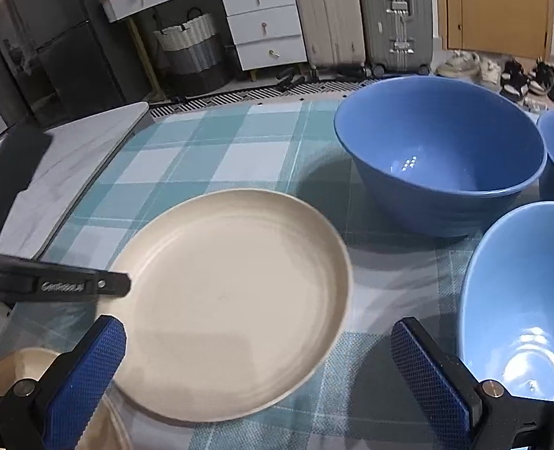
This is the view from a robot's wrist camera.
1. What's the distance from my viewpoint to the point at (197,230)?
Around 11 inches
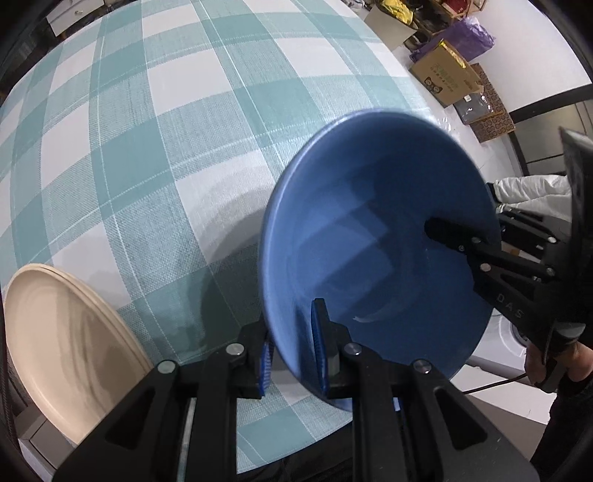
2. What's the distance from my viewpoint to the point at (320,247)?
Around 6 inches
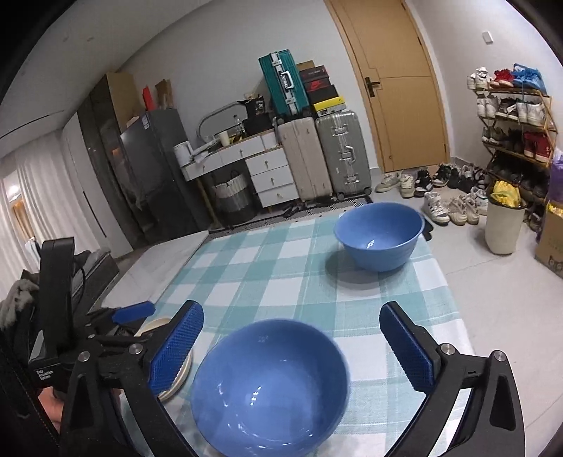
3. What's the distance from my viewpoint to the point at (165,151)?
Around 67 inches
